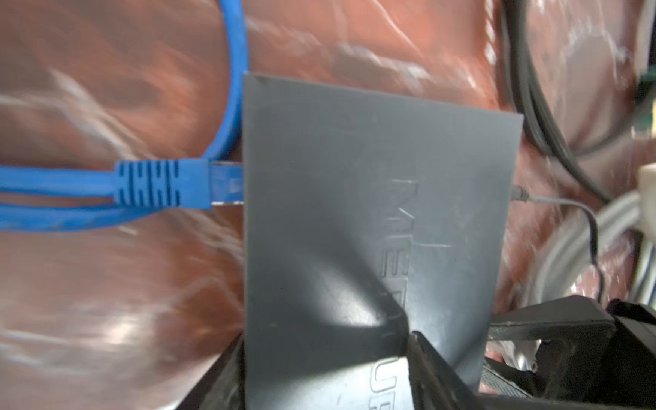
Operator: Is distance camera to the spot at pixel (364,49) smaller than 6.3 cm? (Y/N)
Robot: N
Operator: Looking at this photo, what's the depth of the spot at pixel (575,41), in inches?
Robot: 5.8 in
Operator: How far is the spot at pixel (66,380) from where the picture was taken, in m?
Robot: 0.081 m
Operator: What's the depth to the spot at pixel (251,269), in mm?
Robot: 71 mm
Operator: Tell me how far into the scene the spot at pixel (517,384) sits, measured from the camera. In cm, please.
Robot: 13.8 cm
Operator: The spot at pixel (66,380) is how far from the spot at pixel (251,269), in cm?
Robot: 7.2 cm
